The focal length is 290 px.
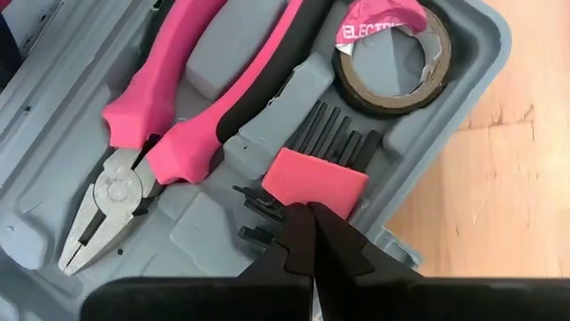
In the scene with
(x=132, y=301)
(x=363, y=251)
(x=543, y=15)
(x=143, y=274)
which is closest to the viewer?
(x=132, y=301)

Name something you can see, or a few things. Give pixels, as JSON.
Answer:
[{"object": "case", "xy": [481, 53]}]

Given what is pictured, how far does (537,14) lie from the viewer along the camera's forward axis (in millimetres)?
86

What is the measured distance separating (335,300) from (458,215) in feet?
0.169

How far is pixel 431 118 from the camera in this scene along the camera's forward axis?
0.092 metres

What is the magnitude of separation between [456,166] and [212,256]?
0.285ft

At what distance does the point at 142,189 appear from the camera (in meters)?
0.098

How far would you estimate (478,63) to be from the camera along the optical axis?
0.089m

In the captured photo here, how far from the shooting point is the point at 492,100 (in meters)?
0.089

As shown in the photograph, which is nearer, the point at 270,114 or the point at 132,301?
the point at 132,301

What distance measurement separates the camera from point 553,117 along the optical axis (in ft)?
0.292

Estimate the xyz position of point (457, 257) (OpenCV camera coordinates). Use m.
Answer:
(0.057, 0.031, 0.095)

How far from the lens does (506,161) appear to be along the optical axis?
0.091 metres

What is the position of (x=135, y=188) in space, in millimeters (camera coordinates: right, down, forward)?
(-52, 8, 98)

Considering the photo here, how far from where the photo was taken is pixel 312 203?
0.095 metres

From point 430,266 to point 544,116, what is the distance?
59 mm

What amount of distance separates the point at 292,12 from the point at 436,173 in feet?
0.225

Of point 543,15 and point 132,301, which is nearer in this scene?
point 132,301
